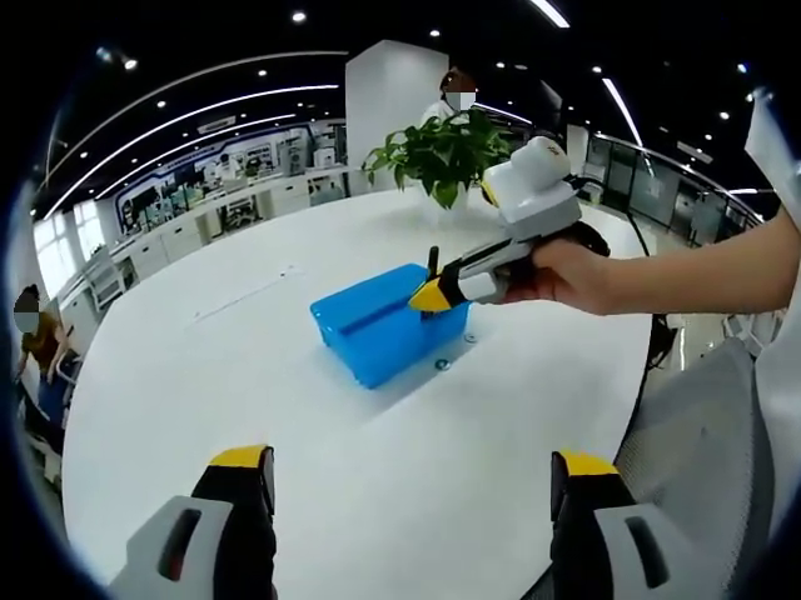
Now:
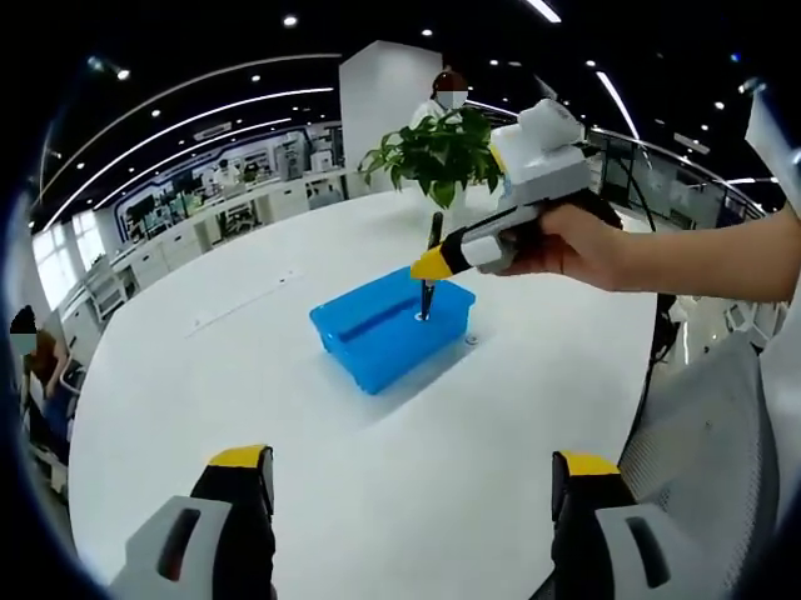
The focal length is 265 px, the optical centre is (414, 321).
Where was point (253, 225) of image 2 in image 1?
[253, 220]
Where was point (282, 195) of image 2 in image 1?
[283, 191]
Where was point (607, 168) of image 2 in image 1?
[609, 174]
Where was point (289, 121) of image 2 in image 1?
[293, 117]
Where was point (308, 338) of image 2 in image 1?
[308, 331]
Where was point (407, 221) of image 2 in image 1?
[409, 220]
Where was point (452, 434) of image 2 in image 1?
[450, 431]
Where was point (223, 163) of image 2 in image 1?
[224, 157]
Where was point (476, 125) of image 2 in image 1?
[480, 127]
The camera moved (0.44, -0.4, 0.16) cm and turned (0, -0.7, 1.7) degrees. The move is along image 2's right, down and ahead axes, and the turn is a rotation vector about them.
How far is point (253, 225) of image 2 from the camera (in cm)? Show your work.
Same point in image 1: (253, 220)
Lens distortion: too large to triangulate
Depth by eye ≈ 343.4 cm
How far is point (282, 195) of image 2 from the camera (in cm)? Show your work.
Same point in image 1: (283, 191)
Lens distortion: too large to triangulate
Depth by eye ≈ 194.9 cm
